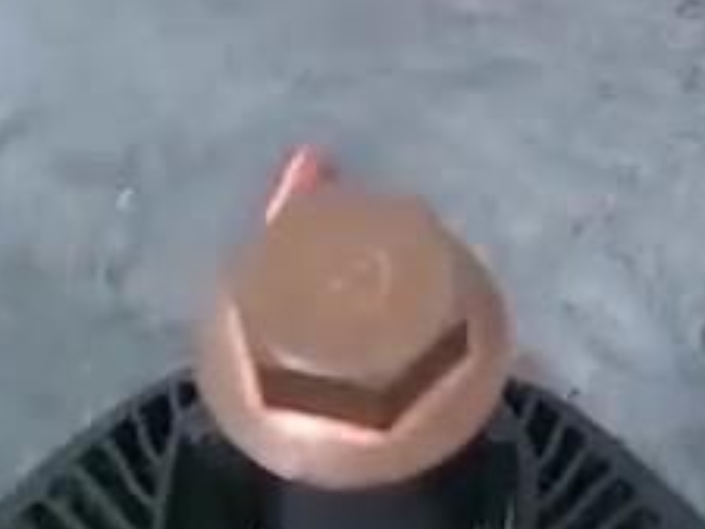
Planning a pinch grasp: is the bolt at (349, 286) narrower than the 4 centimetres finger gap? Yes.
